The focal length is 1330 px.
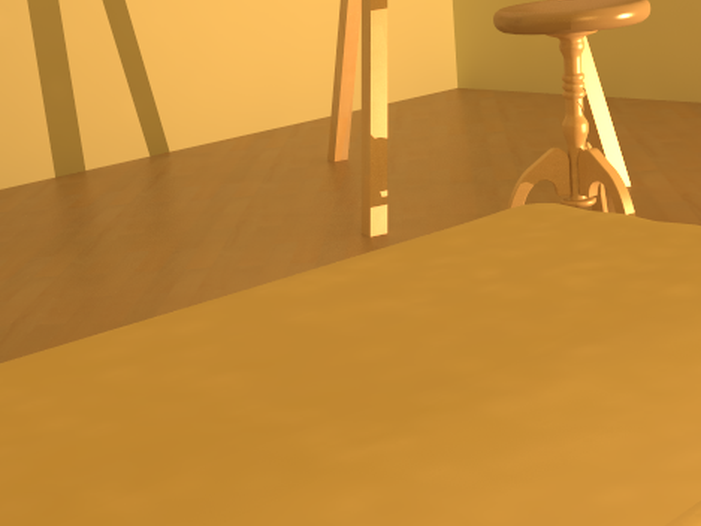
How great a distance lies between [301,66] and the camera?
17.1 feet

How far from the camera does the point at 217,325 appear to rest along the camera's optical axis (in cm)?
138

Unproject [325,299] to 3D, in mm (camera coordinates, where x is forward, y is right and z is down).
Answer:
(1436, -28, 39)

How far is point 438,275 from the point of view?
1.49 m

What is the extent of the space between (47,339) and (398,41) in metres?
3.10

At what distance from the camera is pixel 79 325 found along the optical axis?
9.35ft

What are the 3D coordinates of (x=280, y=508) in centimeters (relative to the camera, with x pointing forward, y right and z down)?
(95, -5, 17)

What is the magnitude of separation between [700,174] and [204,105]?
1.91m

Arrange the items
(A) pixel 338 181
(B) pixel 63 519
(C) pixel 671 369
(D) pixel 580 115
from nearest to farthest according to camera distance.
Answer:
(B) pixel 63 519, (C) pixel 671 369, (D) pixel 580 115, (A) pixel 338 181

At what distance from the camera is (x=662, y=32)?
4977mm

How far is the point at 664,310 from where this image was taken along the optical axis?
1.33 metres

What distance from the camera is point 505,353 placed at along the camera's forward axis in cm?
123

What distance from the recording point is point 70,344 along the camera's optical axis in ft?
4.41

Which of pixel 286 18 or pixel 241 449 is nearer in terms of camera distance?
pixel 241 449

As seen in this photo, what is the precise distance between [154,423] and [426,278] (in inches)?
17.9

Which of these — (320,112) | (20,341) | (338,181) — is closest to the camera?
(20,341)

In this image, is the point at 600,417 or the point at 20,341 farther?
the point at 20,341

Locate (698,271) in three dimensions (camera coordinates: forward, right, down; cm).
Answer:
(144, 36, 1)

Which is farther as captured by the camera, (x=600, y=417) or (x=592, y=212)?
(x=592, y=212)

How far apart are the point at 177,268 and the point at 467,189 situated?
1.00 metres

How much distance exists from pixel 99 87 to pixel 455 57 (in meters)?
1.78

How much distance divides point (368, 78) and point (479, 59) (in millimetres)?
2356

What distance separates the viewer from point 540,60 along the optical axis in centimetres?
543
